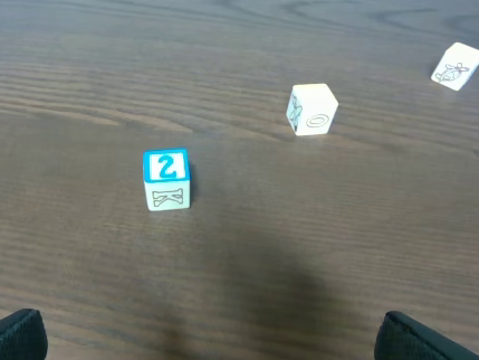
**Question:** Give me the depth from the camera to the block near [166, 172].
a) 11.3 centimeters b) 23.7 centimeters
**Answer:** b)

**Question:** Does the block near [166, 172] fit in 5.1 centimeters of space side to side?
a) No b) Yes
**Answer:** b)

